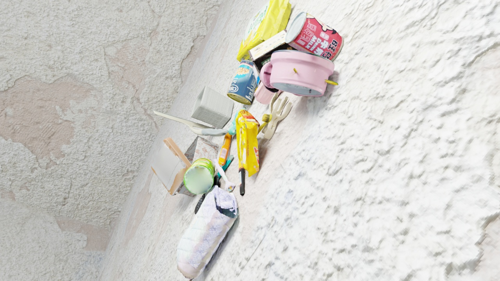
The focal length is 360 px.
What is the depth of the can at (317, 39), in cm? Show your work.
Edges: (290, 24), (339, 53)
Actual size parallel to the image plane ≈ 10.8 cm
Apparent size = √((339 − 290)² + (53 − 24)²) = 57 px
Depth = focal length × actual size / apparent size = 360 × 10.8 / 57 = 68.2 cm
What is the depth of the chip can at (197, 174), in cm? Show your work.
Edges: (200, 158), (200, 194)
Actual size parallel to the image plane ≈ 9.5 cm
Apparent size = 194 − 158 = 36 px
Depth = focal length × actual size / apparent size = 360 × 9.5 / 36 = 95.0 cm
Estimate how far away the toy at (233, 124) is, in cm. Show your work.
Edges: (243, 107), (232, 135)
Actual size parallel to the image plane ≈ 8.7 cm
Apparent size = √((243 − 232)² + (135 − 107)²) = 30 px
Depth = focal length × actual size / apparent size = 360 × 8.7 / 30 = 104.4 cm
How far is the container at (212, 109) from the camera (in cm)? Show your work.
Edges: (196, 100), (231, 115)
Actual size parallel to the image plane ≈ 12.9 cm
Apparent size = √((231 − 196)² + (115 − 100)²) = 38 px
Depth = focal length × actual size / apparent size = 360 × 12.9 / 38 = 122.2 cm
